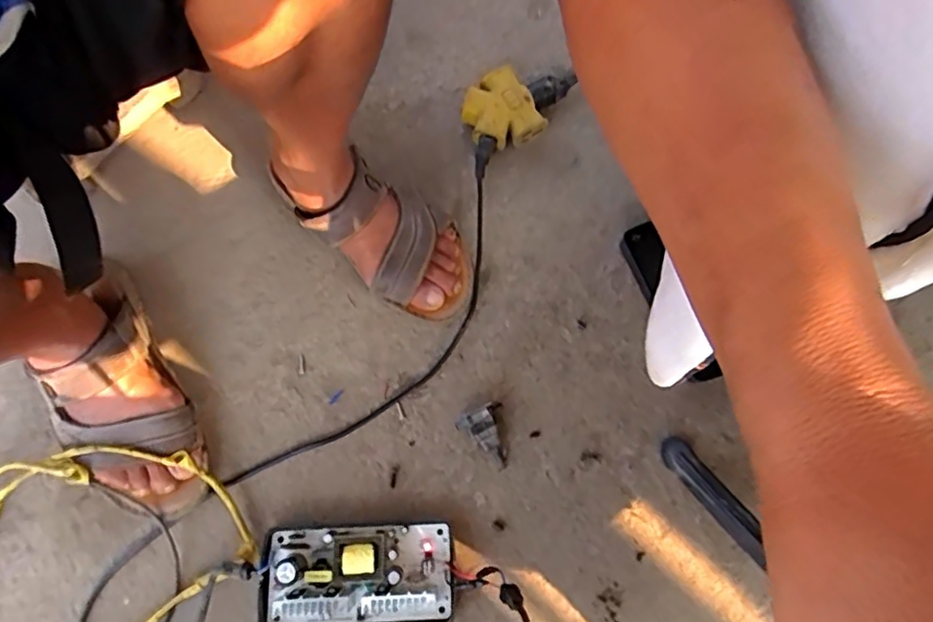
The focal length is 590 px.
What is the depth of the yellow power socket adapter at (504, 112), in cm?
67.6
